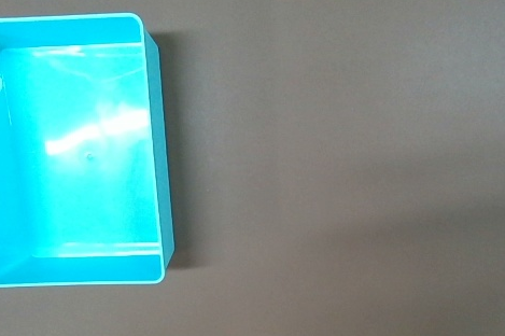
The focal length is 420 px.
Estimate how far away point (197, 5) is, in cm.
55.5
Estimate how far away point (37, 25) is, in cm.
48.7
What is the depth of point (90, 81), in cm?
57.9
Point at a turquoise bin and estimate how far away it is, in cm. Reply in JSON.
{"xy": [55, 96], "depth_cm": 58.4}
